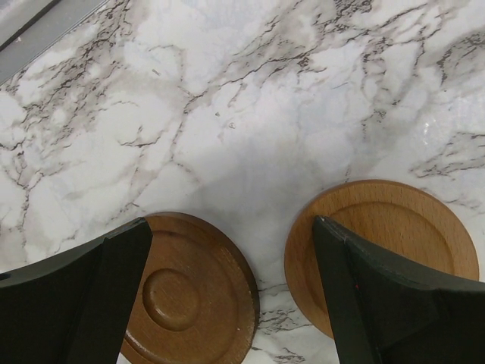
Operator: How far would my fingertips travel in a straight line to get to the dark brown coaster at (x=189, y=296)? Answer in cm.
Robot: 6.6 centimetres.
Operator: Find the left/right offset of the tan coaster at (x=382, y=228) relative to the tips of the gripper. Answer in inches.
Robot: 2.9 inches right.
